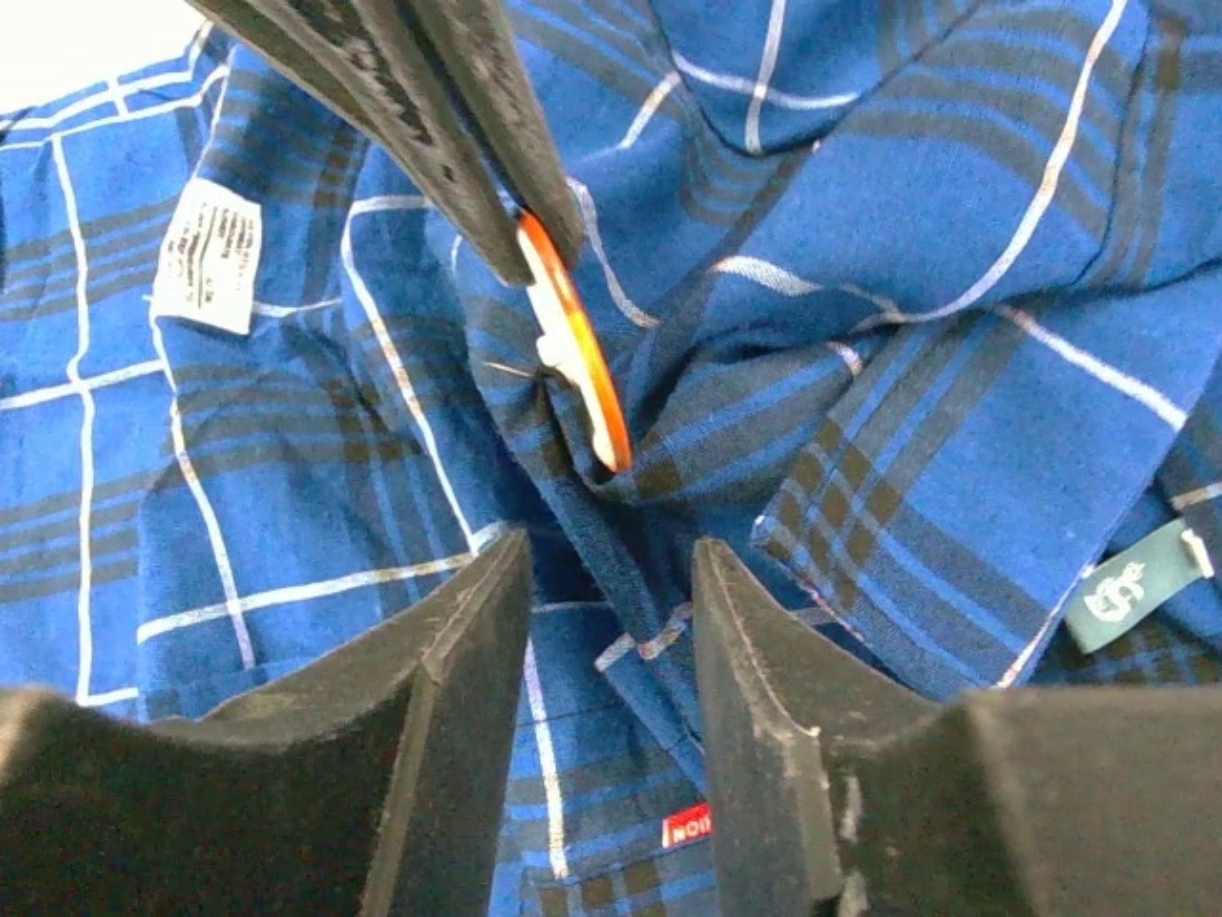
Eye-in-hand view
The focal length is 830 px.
Compared with the white label located at x=216, y=230, does the size label located at x=688, y=826 have more room between it and the photo's bottom edge?
no
If the picture were reflected across its vertical centre line, is the size label located at x=688, y=826 then to the left or right of the white label located at x=216, y=230?
left
Which border of the image, right or left, is farther from the garment located at x=970, y=358?
left
If this image were shown on a transparent display and viewed from its back, is the white label located at x=216, y=230 to the right or left of the size label located at x=688, y=826?
right
With x increasing rightward, is the step dx from the garment located at x=970, y=358 to the image centre positive?
no
